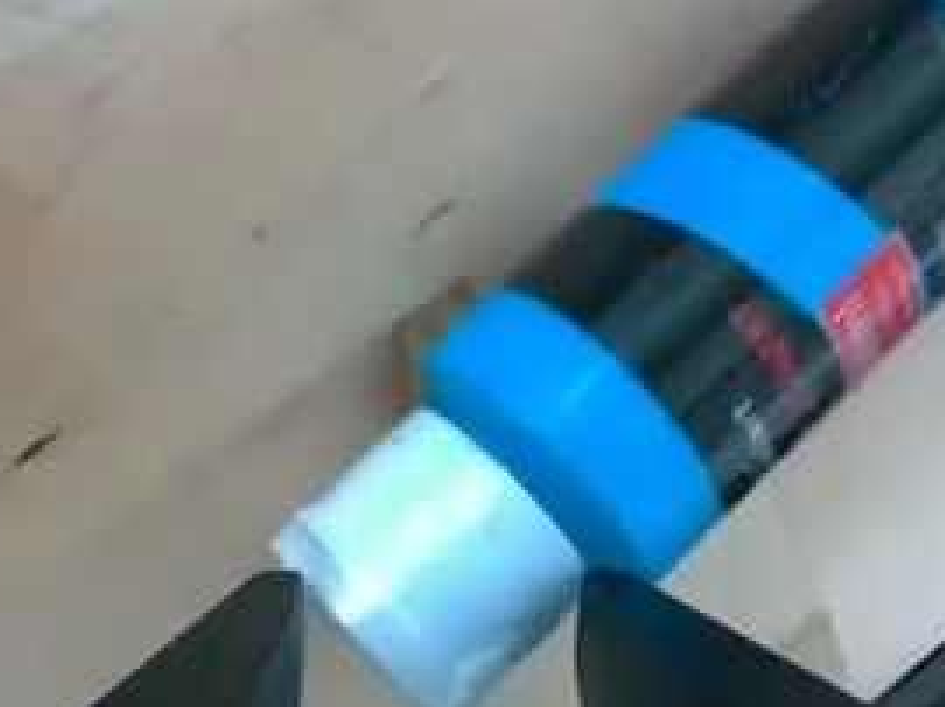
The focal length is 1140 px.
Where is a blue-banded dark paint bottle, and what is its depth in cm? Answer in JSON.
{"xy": [813, 208], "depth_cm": 10.4}
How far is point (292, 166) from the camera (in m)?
0.12
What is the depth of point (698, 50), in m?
0.13
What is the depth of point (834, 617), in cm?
16.8
